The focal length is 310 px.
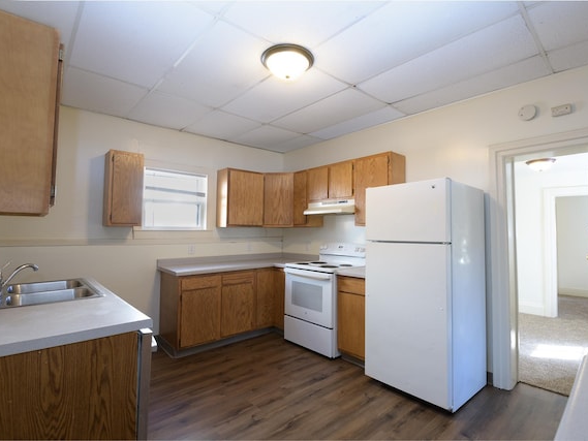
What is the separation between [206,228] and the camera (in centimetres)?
398

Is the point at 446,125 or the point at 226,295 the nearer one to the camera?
the point at 446,125

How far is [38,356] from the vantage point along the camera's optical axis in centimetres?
124

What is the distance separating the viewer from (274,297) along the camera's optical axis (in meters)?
3.87

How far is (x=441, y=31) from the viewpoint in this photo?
6.05ft

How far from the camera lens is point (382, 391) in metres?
2.50

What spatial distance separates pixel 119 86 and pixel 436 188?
268cm

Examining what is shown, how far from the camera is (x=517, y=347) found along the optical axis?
2.59 metres

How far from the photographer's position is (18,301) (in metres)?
2.08

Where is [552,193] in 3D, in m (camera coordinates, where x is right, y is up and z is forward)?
(4.13, 0.43, 4.85)

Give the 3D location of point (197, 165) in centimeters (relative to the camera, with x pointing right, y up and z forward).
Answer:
(-120, 69, 394)

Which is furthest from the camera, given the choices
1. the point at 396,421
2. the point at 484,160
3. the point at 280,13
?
the point at 484,160

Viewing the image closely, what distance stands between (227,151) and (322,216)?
1550 millimetres

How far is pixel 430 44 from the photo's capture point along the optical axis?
1975mm

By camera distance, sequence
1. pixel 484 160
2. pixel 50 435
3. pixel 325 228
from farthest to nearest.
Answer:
pixel 325 228 > pixel 484 160 > pixel 50 435

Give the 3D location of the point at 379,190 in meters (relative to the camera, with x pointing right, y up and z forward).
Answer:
(0.73, 0.26, 2.63)

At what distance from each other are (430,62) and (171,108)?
237cm

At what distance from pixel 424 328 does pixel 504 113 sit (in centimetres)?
190

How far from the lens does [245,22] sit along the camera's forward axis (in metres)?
1.81

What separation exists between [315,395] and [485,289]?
5.43 ft

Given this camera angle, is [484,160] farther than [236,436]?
Yes

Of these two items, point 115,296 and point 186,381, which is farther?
point 186,381

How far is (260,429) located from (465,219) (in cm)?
208
